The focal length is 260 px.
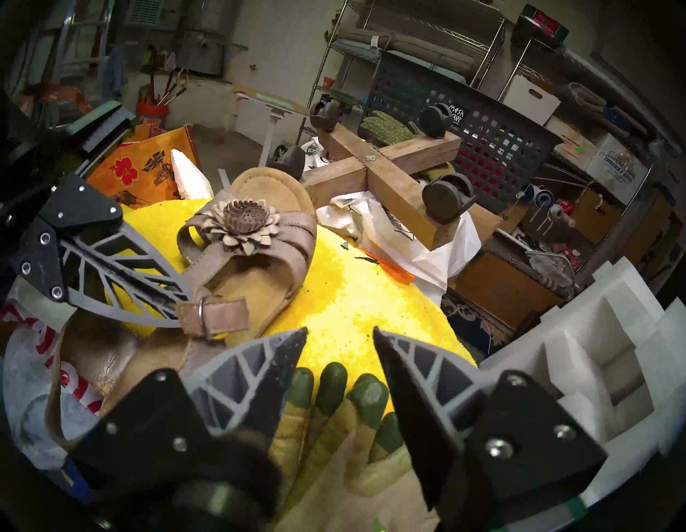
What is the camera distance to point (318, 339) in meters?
0.20

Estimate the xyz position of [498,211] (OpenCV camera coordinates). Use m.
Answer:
(0.398, -0.120, 0.622)

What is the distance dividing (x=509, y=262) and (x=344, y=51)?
216.5 centimetres

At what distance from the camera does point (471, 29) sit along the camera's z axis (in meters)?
1.56

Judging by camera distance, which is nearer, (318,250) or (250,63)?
(318,250)

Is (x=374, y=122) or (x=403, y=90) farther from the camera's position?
(x=403, y=90)

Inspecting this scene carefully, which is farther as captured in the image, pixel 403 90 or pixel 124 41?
pixel 124 41

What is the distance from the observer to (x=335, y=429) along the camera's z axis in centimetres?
13.8

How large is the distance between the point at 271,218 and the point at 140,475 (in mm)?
171

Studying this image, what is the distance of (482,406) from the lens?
0.07 meters

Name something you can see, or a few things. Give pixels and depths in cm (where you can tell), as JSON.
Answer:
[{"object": "green-tipped glove", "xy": [333, 389], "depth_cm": 14.9}, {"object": "metal buckle", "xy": [201, 312]}, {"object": "sandal", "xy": [260, 282], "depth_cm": 18.2}, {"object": "yellow cloth", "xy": [353, 297], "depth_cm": 26.0}]

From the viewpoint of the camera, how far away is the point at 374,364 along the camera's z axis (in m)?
0.20

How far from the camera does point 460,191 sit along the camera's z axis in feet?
0.83

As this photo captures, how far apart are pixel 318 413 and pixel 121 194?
34.2 centimetres

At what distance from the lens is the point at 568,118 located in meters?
1.45

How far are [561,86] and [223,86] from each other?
3.35 meters

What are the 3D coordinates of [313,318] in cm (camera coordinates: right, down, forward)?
(-2.2, 4.9, 21.5)

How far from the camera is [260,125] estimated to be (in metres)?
2.77
